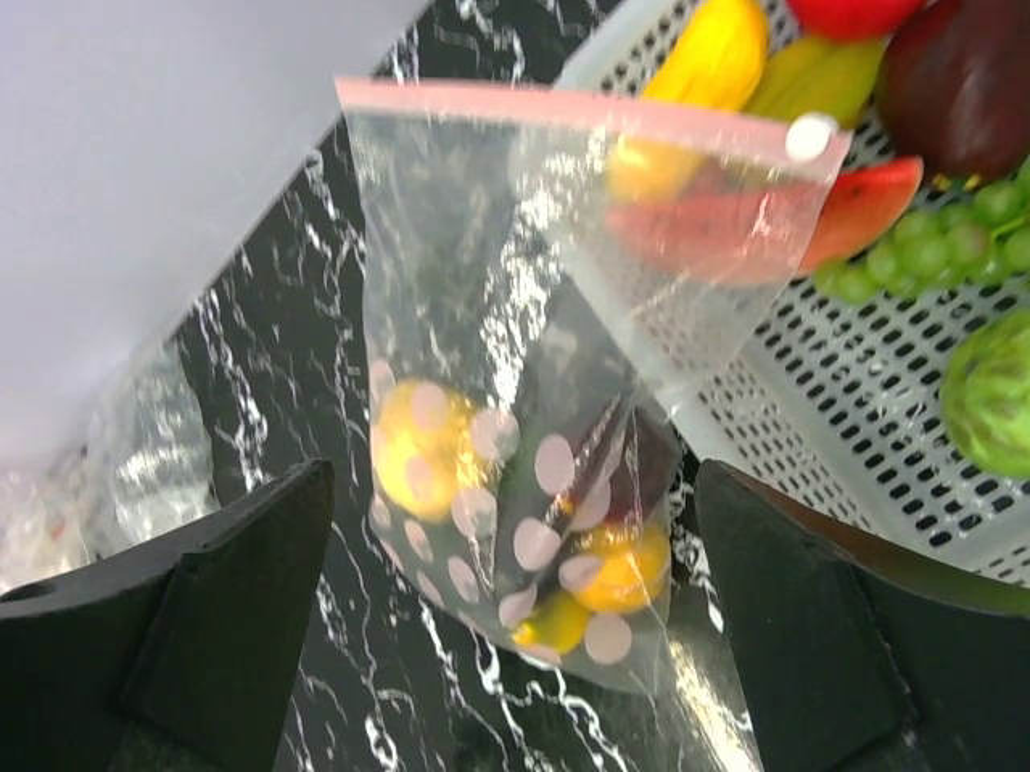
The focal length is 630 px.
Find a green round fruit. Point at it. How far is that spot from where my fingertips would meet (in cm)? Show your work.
Where the fingertips would meet: pixel (513, 475), depth ≈ 14.9 cm
Green round fruit: pixel (985, 386), depth ≈ 25.4 cm
Ahead = object depth - fingertip depth = 25.4 - 14.9 = 10.5 cm
Right of the fingertips ≈ 19.1 cm
Down from the fingertips ≈ -2.2 cm
Distance = sqrt(ahead^2 + right^2 + down^2) = sqrt(10.5^2 + 19.1^2 + (-2.2)^2) = 21.9 cm
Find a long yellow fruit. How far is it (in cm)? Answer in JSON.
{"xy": [713, 65], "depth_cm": 32.0}
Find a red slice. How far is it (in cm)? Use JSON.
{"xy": [860, 213], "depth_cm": 30.1}
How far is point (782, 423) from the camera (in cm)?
33.7
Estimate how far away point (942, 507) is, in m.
0.312
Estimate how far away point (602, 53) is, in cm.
34.0
